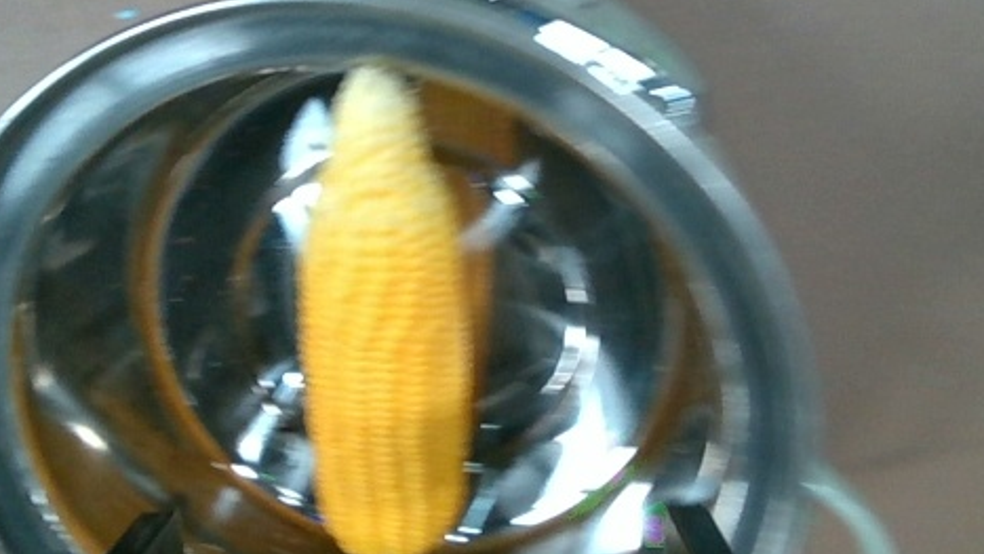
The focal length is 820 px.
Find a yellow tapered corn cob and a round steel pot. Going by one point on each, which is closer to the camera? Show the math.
Yellow tapered corn cob: at (384, 359), depth ≈ 21.0 cm
Round steel pot: at (732, 287), depth ≈ 18.0 cm
Compare the depths: 18.0 < 21.0
Closer: round steel pot
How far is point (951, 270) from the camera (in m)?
0.315
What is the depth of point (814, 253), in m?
0.320
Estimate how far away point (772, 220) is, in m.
0.318
